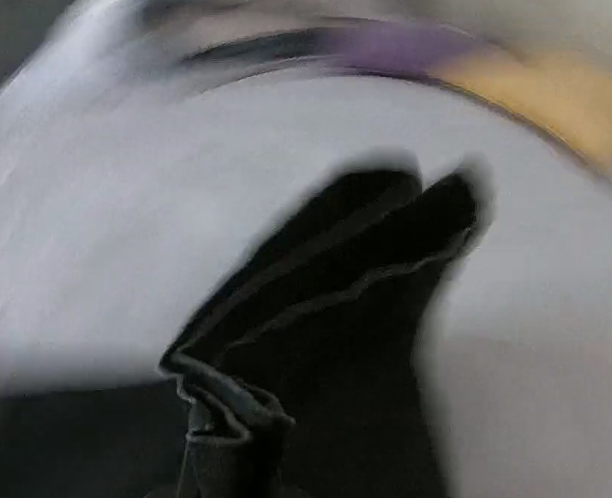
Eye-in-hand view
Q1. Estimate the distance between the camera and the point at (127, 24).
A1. approx. 843 millimetres

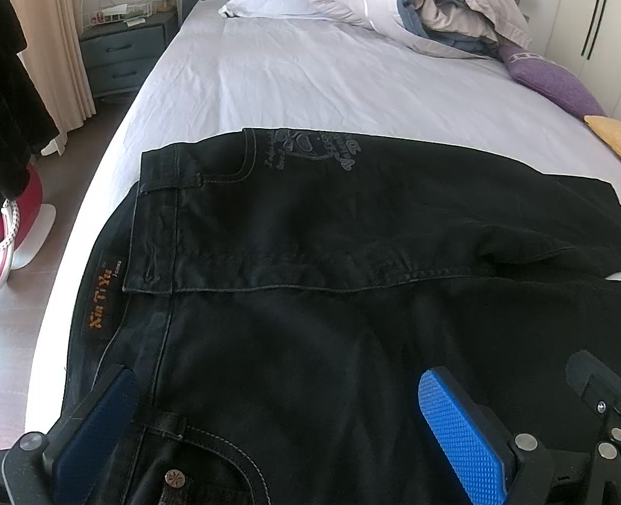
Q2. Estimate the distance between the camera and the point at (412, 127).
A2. approx. 570 millimetres

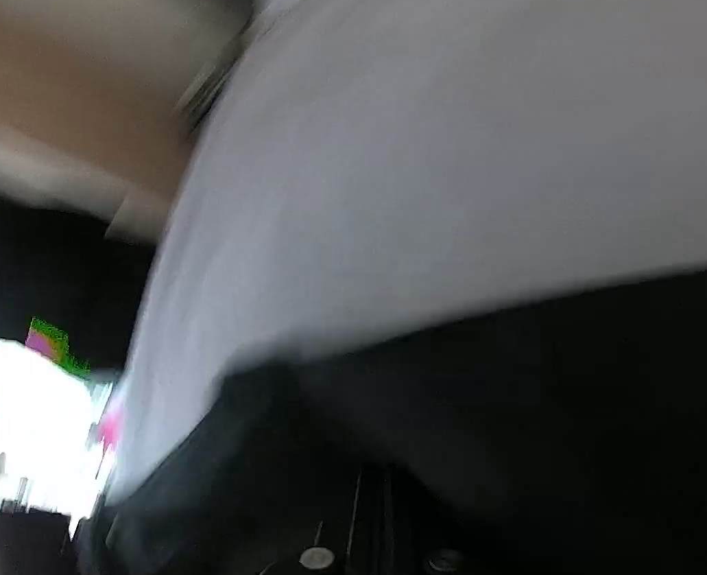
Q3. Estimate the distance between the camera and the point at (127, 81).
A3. approx. 1918 millimetres

